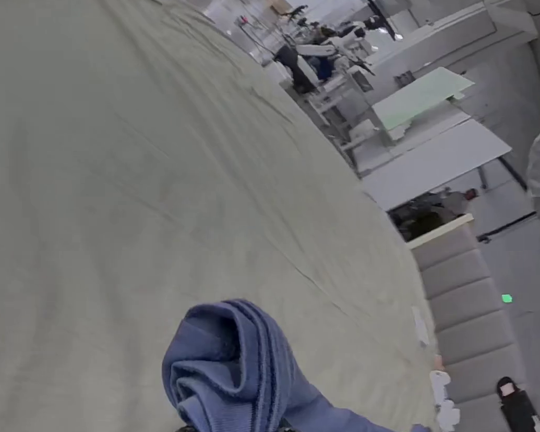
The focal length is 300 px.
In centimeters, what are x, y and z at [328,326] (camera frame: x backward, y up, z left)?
(-40.7, -15.8, -8.8)

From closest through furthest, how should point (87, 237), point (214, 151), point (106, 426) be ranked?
point (106, 426)
point (87, 237)
point (214, 151)

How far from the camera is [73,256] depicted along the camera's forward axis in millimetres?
179

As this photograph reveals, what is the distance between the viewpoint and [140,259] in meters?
0.22

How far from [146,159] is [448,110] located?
4485 millimetres

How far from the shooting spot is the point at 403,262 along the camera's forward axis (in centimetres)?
116.4

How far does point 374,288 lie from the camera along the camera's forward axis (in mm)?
681

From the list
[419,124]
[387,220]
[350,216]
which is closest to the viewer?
[350,216]

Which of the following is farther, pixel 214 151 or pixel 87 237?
pixel 214 151

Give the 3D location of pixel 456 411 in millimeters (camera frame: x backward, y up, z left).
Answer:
(-736, -611, -667)

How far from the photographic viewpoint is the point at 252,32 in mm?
4175

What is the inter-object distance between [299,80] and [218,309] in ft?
13.56

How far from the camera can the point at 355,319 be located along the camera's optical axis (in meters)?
0.50

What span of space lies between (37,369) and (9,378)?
0.02 m

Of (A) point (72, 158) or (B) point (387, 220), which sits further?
(B) point (387, 220)

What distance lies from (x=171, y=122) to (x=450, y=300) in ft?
4.19

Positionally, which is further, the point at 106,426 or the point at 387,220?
the point at 387,220

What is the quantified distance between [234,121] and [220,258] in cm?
30.6

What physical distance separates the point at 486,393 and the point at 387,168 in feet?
10.60

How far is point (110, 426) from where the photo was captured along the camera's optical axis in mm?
132

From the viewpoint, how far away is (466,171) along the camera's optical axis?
260.8 cm

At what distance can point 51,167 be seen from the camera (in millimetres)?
198

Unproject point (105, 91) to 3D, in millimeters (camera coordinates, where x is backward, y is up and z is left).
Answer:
(-297, 155, 182)
